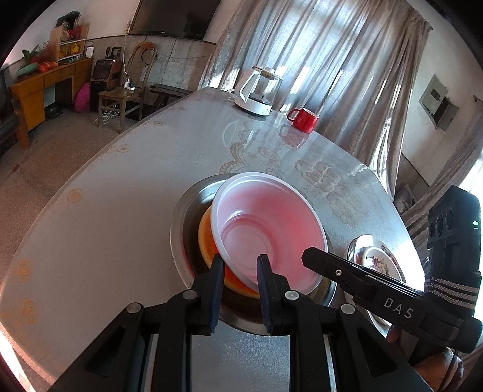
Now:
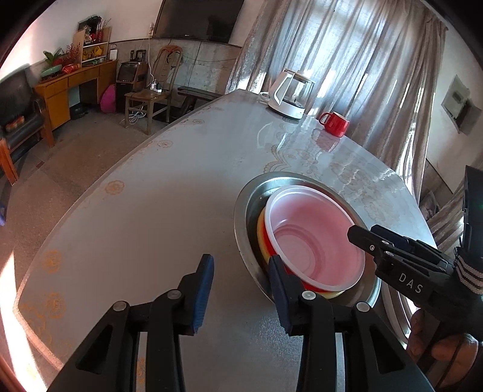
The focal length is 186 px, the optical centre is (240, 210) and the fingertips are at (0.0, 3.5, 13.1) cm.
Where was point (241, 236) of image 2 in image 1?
[176, 242]
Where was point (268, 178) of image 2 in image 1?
[219, 178]
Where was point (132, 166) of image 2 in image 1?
[91, 173]
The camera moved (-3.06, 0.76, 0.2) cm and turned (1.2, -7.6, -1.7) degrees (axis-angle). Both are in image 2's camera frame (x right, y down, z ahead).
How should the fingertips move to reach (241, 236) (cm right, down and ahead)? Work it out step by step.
Same point in image 1: (176, 242)
Lens distortion: small
With the camera's turn undone = (176, 242) rotated by (-1.2, 7.6, 1.7) degrees = (201, 243)
Parallax in x = 201 − 241 = -40 px
Pixels from centre = 201 − 240 = -39 px
Depth = (focal length × move right − pixels from centre × move ahead) / parallax = (186 × (-3.06) − (-39) × 0.2) / (-40) = (-569.16 − (-7.8)) / (-40) = -561.36 / (-40) = 14.0 cm
Right of the camera = (x − centre x) × depth / focal length = (241 − 240) × 14.0 / 186 = 0.1 cm
Down from the camera = (y − centre y) × depth / focal length = (236 − 210) × 14.0 / 186 = 2.0 cm
From the fingertips = (right, down, depth) − fingertips = (0.1, 2.0, 14.0) − (0.0, 3.5, 13.1) = (0.1, -1.5, 0.9) cm
Would the fingertips close on that exact spot? maybe
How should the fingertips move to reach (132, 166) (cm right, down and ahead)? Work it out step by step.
Same point in image 1: (91, 173)
Lens distortion: too large to triangulate
Depth ≈ 22.1 cm
Right of the camera ≈ -15.0 cm
Down from the camera ≈ -6.2 cm
From the fingertips = (right, down, depth) − fingertips = (-15.0, -6.2, 22.1) − (0.0, 3.5, 13.1) = (-15.0, -9.7, 9.0) cm
Would the fingertips close on that exact spot? no
